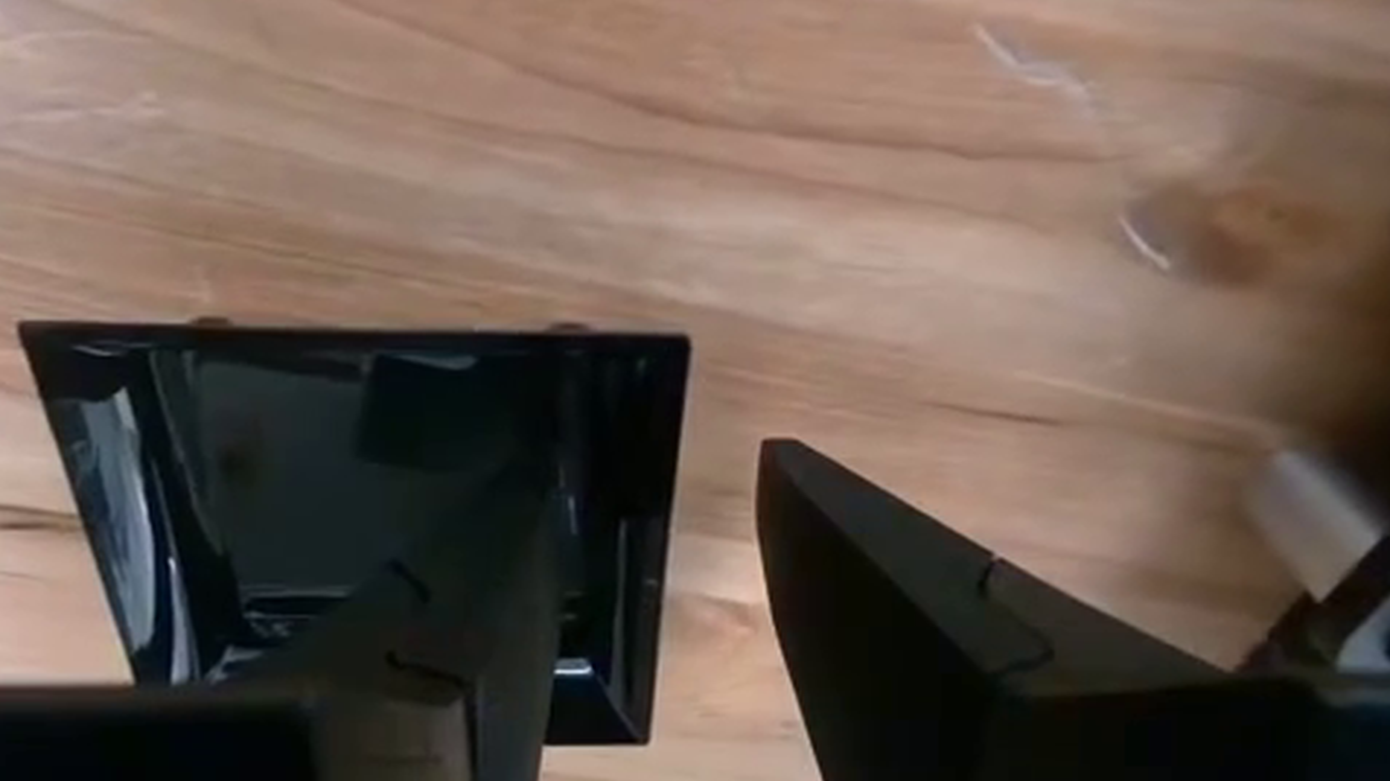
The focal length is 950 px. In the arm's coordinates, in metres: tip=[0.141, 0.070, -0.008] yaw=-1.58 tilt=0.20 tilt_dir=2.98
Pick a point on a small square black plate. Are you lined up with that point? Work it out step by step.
Small square black plate: pixel (269, 447)
Spot straight below the gripper: (670, 473)
Error right in the image: about -0.045 m
Error up in the image: about 0.005 m
Image right, in the arm's axes = (cos(yaw), sin(yaw)) = (cos(-1.58), sin(-1.58)) = (-0.009, -1.000)
Image up, in the arm's axes = (-sin(yaw), cos(yaw)) = (1.000, -0.009)
Move = error right * image right + error up * image up = -0.045 * (-0.009, -1.000) + 0.005 * (1.000, -0.009) = (0.005, 0.045) m
Target = tip + move = (0.141, 0.070) + (0.005, 0.045) = (0.146, 0.115) m
Distance to move = sqrt(0.005^2 + 0.045^2) = 0.045 m
Lined up (within 0.02 m)? 0.045 >= 0.02, so no
